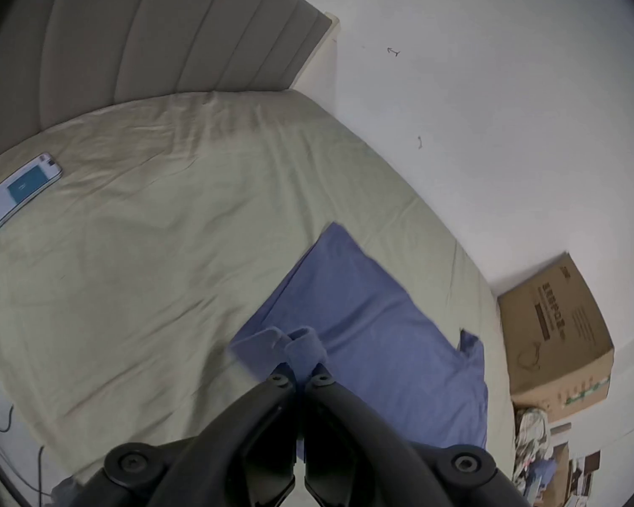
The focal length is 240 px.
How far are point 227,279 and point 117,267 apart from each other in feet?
0.41

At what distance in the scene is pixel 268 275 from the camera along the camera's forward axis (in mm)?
296

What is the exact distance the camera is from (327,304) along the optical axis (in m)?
0.33

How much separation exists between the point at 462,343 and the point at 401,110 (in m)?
0.88

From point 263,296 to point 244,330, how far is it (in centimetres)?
5.1

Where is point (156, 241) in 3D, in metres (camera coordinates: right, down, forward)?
(-0.179, -0.015, 0.228)

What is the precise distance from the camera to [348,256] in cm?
41.4

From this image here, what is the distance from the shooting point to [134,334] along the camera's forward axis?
16.7 centimetres

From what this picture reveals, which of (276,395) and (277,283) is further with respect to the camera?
(277,283)

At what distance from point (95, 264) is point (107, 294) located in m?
0.04

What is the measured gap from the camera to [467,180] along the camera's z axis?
90.2 cm

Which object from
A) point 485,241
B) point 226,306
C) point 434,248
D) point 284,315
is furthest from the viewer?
point 485,241

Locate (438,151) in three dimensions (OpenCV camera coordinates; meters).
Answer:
(0.521, -0.434, 0.886)

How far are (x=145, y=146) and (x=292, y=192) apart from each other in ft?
0.87

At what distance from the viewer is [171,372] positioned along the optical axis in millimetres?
171

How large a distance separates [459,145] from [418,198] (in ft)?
0.99

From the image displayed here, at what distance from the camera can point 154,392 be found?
0.496 feet

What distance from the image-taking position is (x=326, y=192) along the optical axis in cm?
49.8

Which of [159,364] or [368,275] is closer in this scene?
[159,364]

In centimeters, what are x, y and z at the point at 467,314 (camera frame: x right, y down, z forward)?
(48.0, 18.9, 64.9)

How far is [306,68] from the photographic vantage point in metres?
0.85

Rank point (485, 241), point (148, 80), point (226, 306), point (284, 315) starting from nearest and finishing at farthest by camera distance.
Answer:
1. point (226, 306)
2. point (284, 315)
3. point (148, 80)
4. point (485, 241)

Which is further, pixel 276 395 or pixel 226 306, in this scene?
pixel 226 306
